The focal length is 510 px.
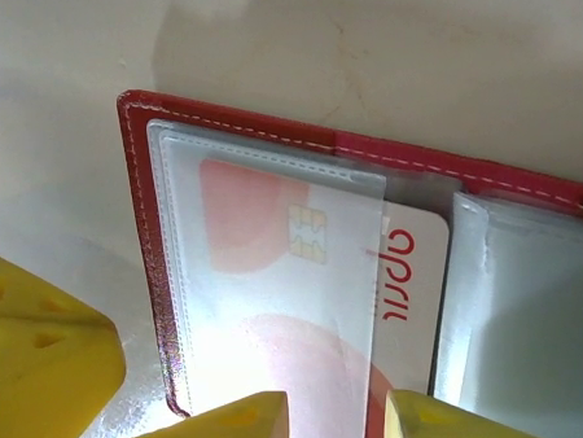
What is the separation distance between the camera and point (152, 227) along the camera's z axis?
0.438ft

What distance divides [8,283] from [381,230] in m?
0.082

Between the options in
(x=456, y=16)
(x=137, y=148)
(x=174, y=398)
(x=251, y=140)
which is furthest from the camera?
(x=174, y=398)

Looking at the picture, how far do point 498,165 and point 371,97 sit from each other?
0.97 inches

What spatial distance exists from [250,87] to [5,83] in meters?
0.099

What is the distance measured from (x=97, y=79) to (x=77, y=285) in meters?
0.085

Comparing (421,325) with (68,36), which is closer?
(421,325)

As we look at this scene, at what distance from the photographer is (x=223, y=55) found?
0.105 meters

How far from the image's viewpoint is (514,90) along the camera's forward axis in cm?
7.3

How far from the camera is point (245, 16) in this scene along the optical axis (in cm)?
9.8

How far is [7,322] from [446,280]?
0.277ft

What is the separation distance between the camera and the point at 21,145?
17.1 centimetres

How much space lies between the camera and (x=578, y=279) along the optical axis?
0.074m

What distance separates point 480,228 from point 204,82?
0.066 metres

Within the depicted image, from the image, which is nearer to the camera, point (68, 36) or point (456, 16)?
point (456, 16)

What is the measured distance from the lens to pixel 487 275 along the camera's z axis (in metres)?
0.082

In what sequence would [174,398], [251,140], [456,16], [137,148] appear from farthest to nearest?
1. [174,398]
2. [137,148]
3. [251,140]
4. [456,16]

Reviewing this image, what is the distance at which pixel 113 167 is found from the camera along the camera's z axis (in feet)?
0.473

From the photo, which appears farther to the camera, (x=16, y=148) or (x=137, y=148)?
(x=16, y=148)

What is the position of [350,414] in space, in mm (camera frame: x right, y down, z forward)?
(13, 44, 112)

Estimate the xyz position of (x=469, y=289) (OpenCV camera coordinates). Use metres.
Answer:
(0.031, 0.012, 0.086)

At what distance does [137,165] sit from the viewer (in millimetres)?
130

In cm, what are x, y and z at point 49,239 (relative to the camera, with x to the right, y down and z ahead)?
(-8.5, 0.7, 18.5)
